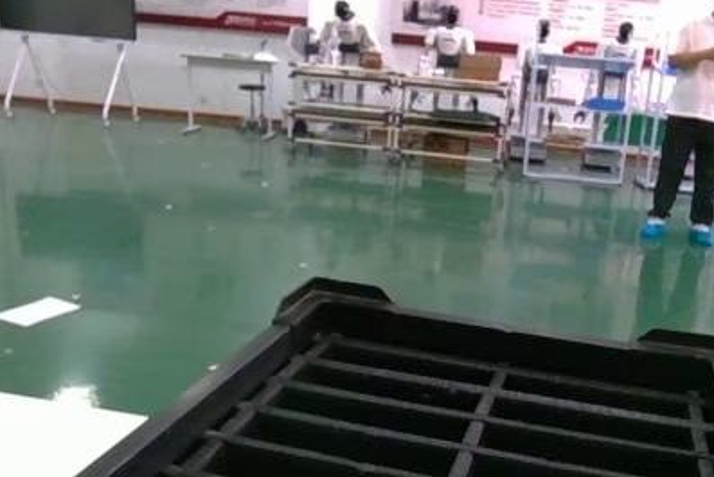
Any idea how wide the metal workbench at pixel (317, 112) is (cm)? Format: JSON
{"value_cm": 99.8}
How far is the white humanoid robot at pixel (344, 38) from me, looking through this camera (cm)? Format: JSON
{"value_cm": 636.4}
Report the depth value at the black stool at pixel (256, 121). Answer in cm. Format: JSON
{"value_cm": 686.4}
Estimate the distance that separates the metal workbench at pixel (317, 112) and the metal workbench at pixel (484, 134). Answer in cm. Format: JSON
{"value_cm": 152.7}
